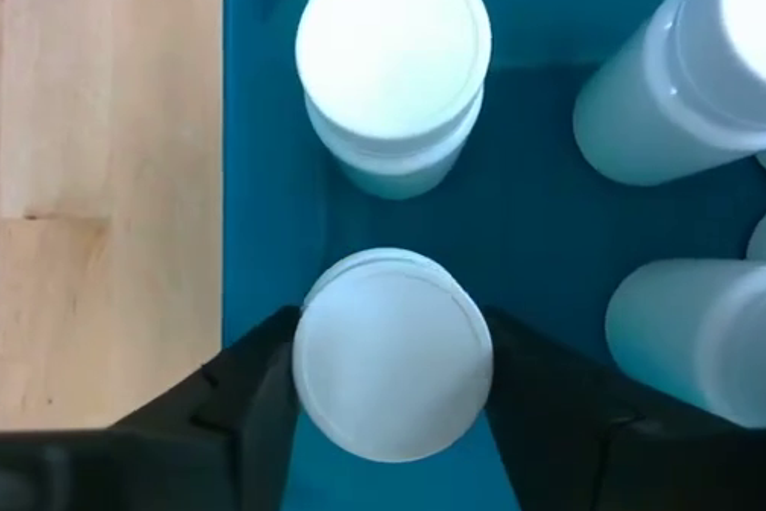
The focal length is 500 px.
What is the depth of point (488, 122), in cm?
16.0
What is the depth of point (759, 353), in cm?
9.5
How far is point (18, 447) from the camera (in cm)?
3.6
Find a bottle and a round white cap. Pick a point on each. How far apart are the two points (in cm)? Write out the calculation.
Bottle: at (716, 85), depth ≈ 9.6 cm
Round white cap: at (392, 344), depth ≈ 9.0 cm
Offset in the image plane ≈ 8.1 cm
Depth offset = 9.6 - 9.0 = 0.6 cm
Distance = √(offset in the image plane² + depth offset²) = √(8.1² + 0.6²) = 8.1 cm
